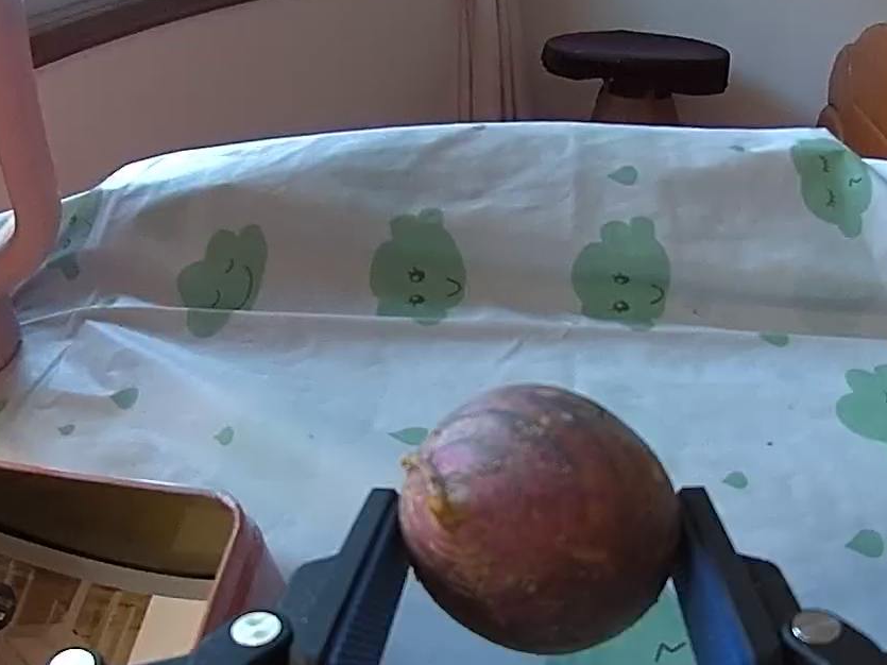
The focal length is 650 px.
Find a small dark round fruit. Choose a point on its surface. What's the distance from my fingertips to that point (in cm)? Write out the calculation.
Where the fingertips would meet: at (535, 508), depth ≈ 13.1 cm
Small dark round fruit: at (541, 515), depth ≈ 9.3 cm
Ahead = object depth - fingertip depth = 9.3 - 13.1 = -3.8 cm
Right of the fingertips ≈ 0.1 cm
Down from the fingertips ≈ -0.9 cm
Total distance = √(ahead² + right² + down²) = √((-3.8)² + 0.1² + (-0.9)²) = 3.9 cm
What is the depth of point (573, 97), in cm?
221.5
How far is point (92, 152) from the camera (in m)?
0.946
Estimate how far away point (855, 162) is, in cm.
30.7
